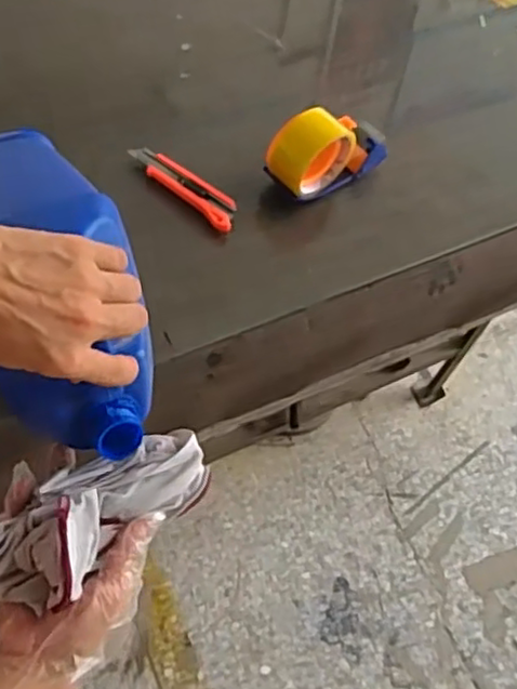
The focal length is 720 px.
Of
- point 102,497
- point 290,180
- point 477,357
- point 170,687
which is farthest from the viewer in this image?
point 477,357

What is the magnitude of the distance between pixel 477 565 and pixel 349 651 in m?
0.316

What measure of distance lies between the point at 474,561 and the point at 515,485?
0.671 feet

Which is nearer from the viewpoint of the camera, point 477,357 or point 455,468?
point 455,468

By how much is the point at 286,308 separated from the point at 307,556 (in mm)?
823

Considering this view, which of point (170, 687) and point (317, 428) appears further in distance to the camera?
point (317, 428)

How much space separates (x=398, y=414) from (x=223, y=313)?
38.57 inches

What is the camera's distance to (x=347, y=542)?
146.9cm

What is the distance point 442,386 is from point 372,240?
91.7cm

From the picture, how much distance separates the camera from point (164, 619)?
1.332m

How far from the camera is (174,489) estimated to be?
20.78 inches

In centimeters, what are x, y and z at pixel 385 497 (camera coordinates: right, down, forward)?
(25.6, 30.6, 153.5)

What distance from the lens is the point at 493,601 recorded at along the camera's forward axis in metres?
1.453

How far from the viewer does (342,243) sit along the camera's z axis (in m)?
0.815

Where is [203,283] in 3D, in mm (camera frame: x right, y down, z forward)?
(-61, -69, 776)

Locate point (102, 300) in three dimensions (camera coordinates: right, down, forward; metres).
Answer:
(-0.091, -0.027, 0.407)

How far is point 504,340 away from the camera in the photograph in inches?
71.80

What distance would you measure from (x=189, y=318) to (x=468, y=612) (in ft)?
3.238

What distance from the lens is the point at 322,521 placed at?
1483mm

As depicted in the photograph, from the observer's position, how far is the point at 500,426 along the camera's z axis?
5.486 feet

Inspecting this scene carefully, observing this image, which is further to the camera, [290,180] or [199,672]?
[199,672]

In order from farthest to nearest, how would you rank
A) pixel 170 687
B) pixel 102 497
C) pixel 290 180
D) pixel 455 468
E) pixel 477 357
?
pixel 477 357, pixel 455 468, pixel 170 687, pixel 290 180, pixel 102 497

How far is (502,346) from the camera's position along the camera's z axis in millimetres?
1806
